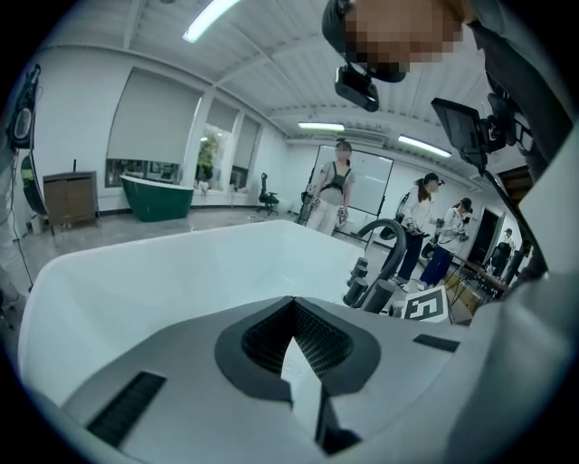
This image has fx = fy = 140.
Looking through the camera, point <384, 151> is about 284.0 centimeters away.
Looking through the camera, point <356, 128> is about 279.8 centimeters away.
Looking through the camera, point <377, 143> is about 272.6 centimeters away.
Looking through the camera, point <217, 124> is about 243.2 centimeters away.
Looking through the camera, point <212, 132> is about 244.1 centimeters away.
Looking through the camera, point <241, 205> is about 379.6 centimeters away.
